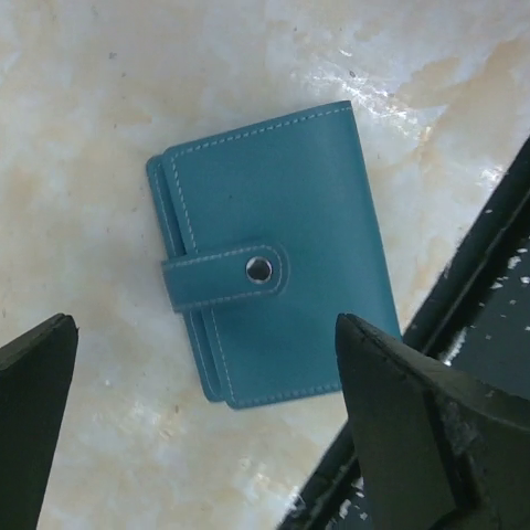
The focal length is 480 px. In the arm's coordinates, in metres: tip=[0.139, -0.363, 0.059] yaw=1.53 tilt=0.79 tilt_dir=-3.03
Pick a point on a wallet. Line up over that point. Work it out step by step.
Wallet: at (273, 265)
Going straight down, the gripper lands at: (216, 309)
Gap right in the picture: about 0.020 m
Gap up in the picture: about 0.017 m
Picture right, in the arm's axes = (cos(yaw), sin(yaw)) = (cos(1.53), sin(1.53)) = (0.041, 0.999)
Picture up, in the arm's axes = (-sin(yaw), cos(yaw)) = (-0.999, 0.041)
Move = gap right * picture right + gap up * picture up = 0.020 * (0.041, 0.999) + 0.017 * (-0.999, 0.041) = (-0.016, 0.021) m
New position = tip + move = (0.139, -0.363) + (-0.016, 0.021) = (0.123, -0.342) m
Length of the move = sqrt((-0.016)^2 + 0.021^2) = 0.026 m
Lined up before moving (within 0.02 m)? 0.026 >= 0.02, so no
